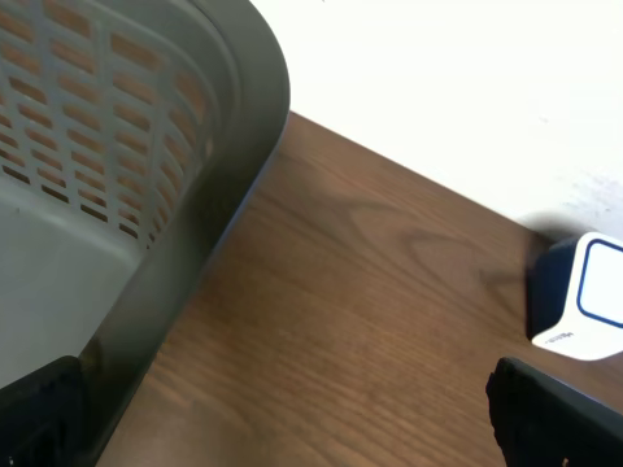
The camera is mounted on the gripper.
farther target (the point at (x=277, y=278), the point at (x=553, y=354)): point at (x=553, y=354)
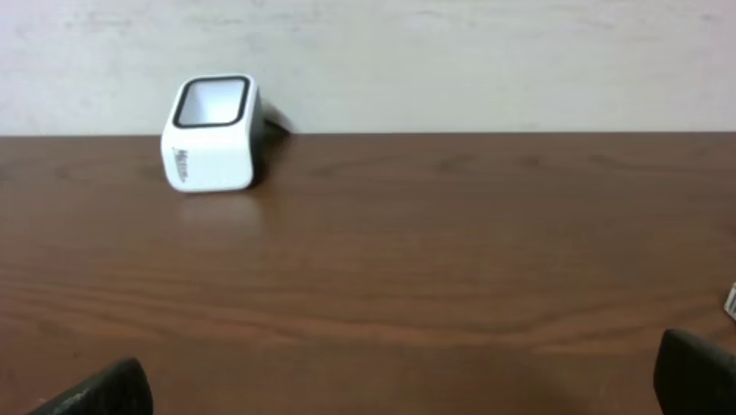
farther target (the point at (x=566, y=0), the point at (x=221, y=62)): point at (x=221, y=62)
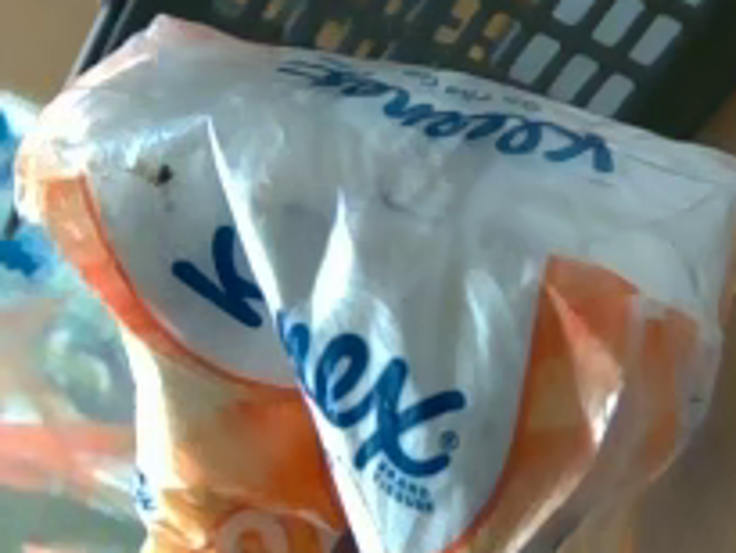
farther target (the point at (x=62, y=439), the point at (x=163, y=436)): point at (x=62, y=439)
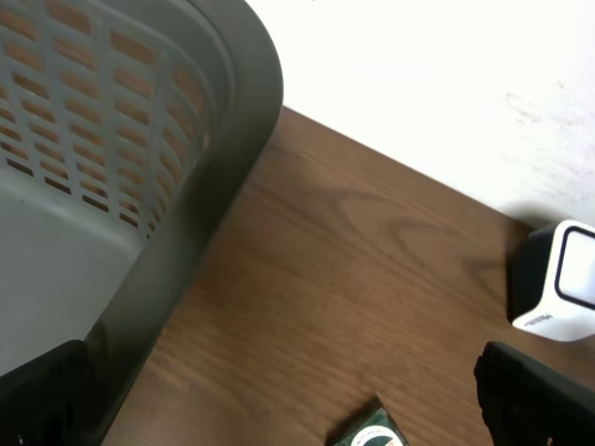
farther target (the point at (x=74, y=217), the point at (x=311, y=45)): point at (x=311, y=45)
